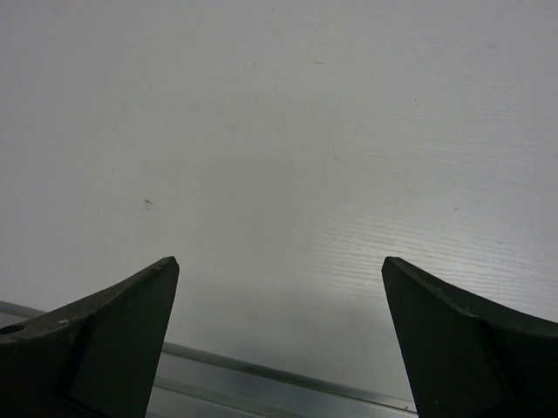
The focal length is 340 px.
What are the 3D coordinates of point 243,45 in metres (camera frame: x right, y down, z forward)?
(-0.039, -0.163, 0.336)

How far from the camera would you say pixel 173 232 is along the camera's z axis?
305 millimetres

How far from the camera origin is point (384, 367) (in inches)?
9.81

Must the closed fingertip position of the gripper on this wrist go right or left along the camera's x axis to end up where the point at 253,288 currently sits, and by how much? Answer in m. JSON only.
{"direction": "left", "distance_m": 0.022}

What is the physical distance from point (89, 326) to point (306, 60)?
0.979 feet

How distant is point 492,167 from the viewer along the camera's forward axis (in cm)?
26.6

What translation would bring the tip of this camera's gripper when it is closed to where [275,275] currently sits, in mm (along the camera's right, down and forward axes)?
(-5, 29, 131)

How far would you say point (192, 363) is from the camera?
276mm

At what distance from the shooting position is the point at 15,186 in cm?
35.0

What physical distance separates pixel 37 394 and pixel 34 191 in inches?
13.76

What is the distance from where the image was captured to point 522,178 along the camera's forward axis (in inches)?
10.25

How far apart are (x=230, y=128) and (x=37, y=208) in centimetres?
21.0

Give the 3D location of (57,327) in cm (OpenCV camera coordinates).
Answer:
(-5.1, 2.6, 7.6)

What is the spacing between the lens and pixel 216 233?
29.7cm

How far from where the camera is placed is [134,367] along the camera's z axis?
4.23 inches

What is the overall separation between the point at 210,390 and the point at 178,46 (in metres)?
0.326

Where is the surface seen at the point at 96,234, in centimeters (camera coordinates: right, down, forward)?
(-17.5, 2.2, 31.9)

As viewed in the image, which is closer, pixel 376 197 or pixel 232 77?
pixel 376 197

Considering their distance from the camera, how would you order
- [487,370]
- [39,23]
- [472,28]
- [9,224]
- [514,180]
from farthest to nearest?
[39,23]
[9,224]
[472,28]
[514,180]
[487,370]

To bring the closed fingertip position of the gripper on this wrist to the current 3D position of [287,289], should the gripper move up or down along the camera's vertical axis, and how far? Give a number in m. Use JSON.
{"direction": "down", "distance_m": 0.039}

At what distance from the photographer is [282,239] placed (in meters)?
0.285

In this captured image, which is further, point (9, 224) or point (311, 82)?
point (9, 224)

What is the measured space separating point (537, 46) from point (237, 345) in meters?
0.348

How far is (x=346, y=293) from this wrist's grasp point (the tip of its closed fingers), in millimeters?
134

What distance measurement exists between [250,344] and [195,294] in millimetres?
62

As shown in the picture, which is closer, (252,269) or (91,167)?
(252,269)

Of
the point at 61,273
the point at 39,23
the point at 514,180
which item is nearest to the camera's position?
the point at 514,180
